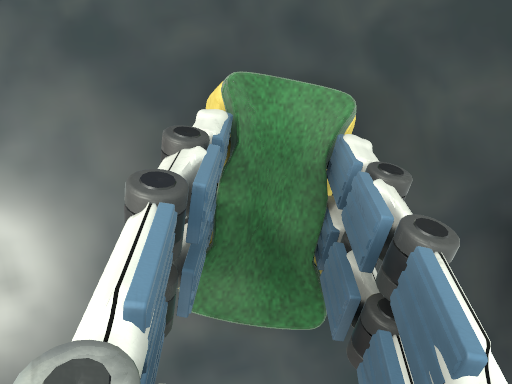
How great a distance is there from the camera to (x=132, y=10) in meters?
0.214

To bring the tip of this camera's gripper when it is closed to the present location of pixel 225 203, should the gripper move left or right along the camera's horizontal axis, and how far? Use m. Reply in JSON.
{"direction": "left", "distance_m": 0.018}

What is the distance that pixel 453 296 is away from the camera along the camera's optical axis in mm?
79

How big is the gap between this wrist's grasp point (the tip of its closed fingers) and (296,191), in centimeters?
1.2

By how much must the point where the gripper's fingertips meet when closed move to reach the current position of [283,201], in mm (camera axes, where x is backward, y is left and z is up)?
(-8, -4, -1)

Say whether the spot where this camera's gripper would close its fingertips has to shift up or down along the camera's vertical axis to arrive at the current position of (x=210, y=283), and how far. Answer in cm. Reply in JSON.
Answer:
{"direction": "down", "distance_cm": 3.2}

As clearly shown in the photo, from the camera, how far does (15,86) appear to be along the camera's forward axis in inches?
8.28

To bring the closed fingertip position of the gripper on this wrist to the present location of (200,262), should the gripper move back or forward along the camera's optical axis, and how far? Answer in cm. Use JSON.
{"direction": "back", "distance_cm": 2.8}

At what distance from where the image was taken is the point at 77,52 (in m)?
0.212

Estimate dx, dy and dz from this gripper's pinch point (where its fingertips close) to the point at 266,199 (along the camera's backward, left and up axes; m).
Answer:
(-0.008, 0.003, 0.000)

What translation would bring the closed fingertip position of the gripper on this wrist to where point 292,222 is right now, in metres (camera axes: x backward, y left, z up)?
(-0.007, -0.007, -0.009)

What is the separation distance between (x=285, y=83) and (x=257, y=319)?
0.309ft

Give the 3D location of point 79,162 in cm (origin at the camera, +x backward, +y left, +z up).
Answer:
(-21.3, 9.4, 1.6)

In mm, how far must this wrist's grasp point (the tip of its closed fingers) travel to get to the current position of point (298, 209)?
13

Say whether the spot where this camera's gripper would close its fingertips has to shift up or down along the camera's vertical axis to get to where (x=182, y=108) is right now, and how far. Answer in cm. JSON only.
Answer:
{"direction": "up", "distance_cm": 4.8}

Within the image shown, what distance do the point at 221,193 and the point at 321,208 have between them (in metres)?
0.039

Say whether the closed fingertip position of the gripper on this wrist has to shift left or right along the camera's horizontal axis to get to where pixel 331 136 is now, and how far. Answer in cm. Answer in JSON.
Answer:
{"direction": "right", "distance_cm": 2.2}

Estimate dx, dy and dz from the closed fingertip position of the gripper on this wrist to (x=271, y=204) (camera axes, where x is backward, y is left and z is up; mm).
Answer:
(-8, 1, -2)

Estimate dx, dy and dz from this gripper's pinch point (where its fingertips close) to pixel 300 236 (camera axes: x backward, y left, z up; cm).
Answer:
(-0.6, -1.0, -1.4)
